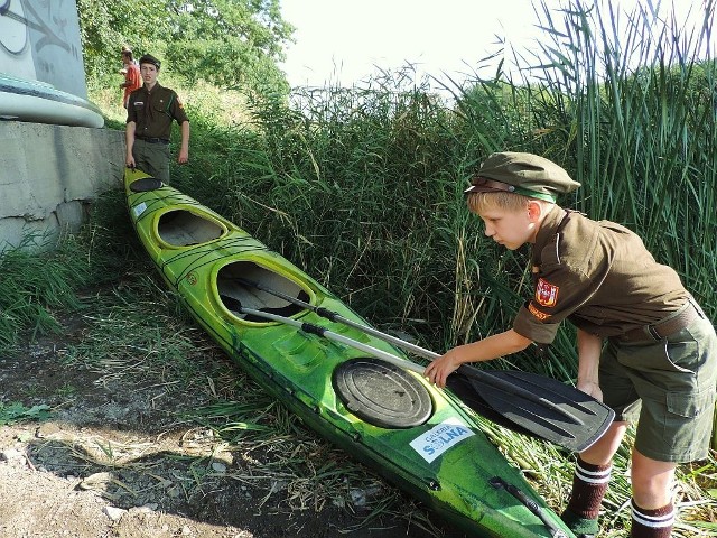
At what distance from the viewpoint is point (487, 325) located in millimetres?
3047

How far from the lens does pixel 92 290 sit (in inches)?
155

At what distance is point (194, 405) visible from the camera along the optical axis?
8.93 feet

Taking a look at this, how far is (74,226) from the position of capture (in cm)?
452

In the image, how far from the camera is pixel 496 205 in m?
1.57

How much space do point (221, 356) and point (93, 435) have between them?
92 centimetres

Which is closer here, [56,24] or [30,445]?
[30,445]

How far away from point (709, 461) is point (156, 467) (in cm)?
244

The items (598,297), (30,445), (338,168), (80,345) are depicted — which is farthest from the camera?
(338,168)

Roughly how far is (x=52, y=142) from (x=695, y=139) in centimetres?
441

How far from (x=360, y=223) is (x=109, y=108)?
8352 millimetres

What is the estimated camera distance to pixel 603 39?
2.49m

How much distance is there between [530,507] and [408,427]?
1.83 feet

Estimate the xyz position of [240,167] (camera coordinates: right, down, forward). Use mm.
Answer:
(-1007, -863, 4441)

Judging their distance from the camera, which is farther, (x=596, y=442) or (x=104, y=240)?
(x=104, y=240)

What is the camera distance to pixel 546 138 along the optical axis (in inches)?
118

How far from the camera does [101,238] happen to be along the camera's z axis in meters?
4.44

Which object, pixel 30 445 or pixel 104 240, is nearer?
pixel 30 445

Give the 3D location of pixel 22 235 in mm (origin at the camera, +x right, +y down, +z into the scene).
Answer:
(-2486, -245, 3863)

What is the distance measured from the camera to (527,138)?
3.06 m

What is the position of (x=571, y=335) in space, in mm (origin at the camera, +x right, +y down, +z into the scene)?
(1073, 335, 2623)

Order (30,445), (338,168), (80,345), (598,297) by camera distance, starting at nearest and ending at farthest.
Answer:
(598,297) → (30,445) → (80,345) → (338,168)

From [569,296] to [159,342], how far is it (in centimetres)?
253
